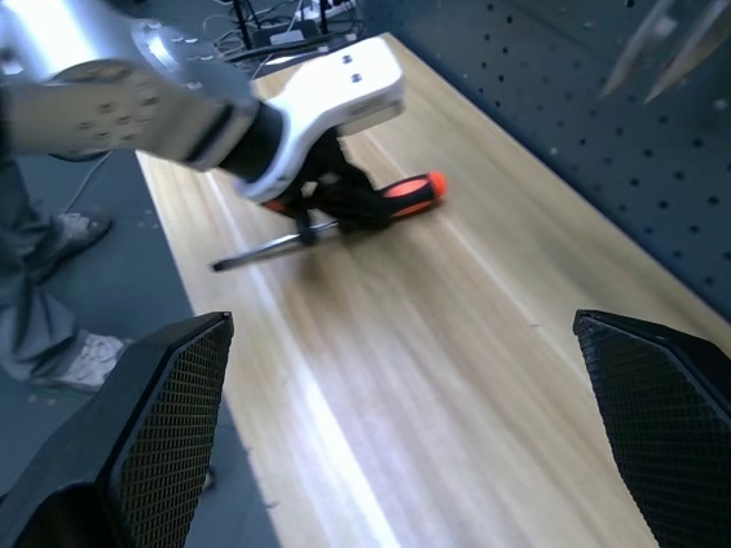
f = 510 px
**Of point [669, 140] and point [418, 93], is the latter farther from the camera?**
Yes

